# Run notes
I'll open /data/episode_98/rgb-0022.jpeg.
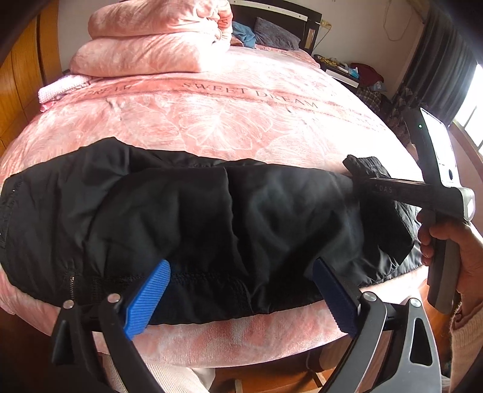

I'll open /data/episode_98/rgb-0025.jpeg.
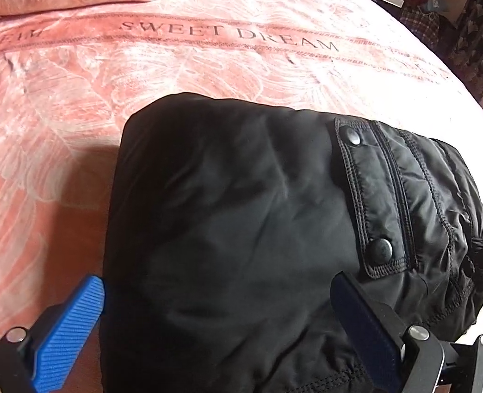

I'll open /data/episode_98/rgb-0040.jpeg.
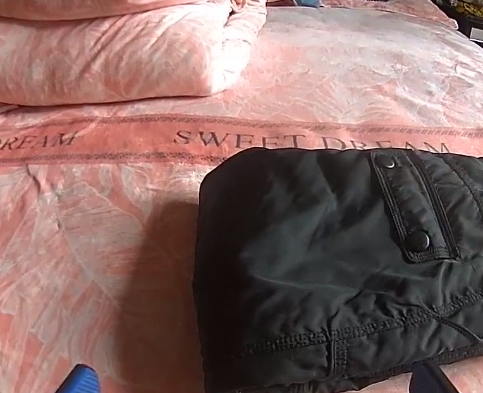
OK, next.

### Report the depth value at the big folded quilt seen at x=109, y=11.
0.618 meters

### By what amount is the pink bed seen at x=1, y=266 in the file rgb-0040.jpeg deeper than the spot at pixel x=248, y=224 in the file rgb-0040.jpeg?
0.076 meters

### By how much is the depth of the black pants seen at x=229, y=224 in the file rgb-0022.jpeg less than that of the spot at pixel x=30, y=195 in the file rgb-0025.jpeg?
0.053 meters

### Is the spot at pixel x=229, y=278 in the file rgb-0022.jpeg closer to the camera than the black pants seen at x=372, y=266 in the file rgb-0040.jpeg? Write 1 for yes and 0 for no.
1

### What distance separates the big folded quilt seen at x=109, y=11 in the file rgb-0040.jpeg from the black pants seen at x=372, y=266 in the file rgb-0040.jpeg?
0.617 meters

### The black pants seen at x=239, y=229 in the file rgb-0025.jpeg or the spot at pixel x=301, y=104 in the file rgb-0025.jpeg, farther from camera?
the spot at pixel x=301, y=104 in the file rgb-0025.jpeg

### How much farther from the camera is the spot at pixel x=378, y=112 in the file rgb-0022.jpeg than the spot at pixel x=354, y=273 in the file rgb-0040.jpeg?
1.456 meters

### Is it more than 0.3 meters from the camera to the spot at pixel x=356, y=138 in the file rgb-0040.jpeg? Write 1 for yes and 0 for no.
1

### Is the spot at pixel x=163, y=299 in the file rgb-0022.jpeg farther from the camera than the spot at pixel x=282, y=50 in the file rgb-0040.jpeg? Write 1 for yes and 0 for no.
0

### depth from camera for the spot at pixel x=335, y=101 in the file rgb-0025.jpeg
0.377 meters

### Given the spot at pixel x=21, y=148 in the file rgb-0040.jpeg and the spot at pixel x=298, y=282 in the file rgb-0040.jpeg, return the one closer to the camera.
the spot at pixel x=298, y=282 in the file rgb-0040.jpeg

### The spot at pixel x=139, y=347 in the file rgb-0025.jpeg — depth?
0.118 meters

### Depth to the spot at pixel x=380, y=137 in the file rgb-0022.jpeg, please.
0.502 meters

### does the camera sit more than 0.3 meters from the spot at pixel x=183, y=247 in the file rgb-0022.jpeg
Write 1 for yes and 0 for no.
0

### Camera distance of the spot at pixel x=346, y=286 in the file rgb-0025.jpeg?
0.096 meters

